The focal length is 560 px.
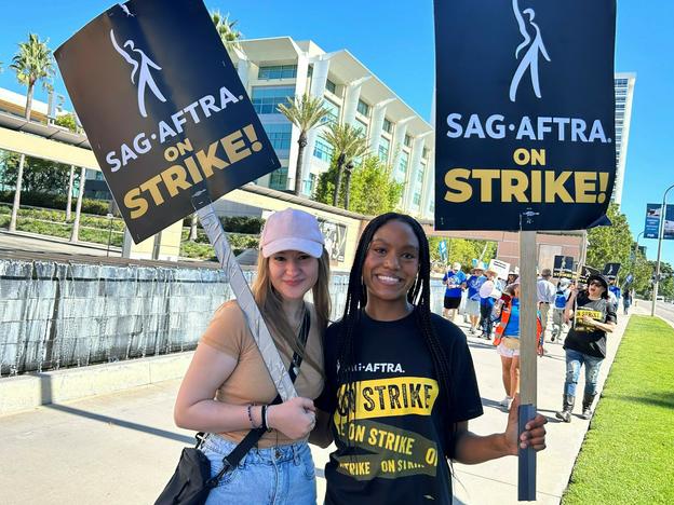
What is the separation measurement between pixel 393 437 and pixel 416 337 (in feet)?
1.15

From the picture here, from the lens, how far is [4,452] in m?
4.12

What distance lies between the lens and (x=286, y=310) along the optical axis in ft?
6.55

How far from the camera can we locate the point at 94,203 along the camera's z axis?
48156 millimetres

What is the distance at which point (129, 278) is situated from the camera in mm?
6554

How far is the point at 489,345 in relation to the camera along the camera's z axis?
13638 mm

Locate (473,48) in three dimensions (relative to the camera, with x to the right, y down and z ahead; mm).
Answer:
(508, -762, 2081)

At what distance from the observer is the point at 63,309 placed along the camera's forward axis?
5.74m

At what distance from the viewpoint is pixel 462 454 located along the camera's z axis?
6.58ft

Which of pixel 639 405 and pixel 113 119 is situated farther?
pixel 639 405

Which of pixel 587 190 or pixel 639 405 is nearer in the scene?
pixel 587 190

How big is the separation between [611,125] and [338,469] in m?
1.58

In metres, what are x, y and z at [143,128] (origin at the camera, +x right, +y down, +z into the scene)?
(-0.72, -0.46, 2.04)

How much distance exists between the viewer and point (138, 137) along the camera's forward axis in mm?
2033

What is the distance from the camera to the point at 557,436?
6.35m

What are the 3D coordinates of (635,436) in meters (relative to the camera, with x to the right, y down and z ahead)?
(3.42, 2.11, 6.45)

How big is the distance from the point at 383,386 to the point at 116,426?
3.93m

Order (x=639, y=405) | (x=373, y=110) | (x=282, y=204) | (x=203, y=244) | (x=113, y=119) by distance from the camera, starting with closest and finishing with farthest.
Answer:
(x=113, y=119) < (x=639, y=405) < (x=282, y=204) < (x=203, y=244) < (x=373, y=110)

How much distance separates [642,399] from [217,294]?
6.61 meters

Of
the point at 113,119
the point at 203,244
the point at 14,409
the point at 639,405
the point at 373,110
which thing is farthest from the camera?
the point at 373,110

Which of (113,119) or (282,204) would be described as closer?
(113,119)

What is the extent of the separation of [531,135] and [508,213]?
1.01ft

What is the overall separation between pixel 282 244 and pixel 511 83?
105 centimetres
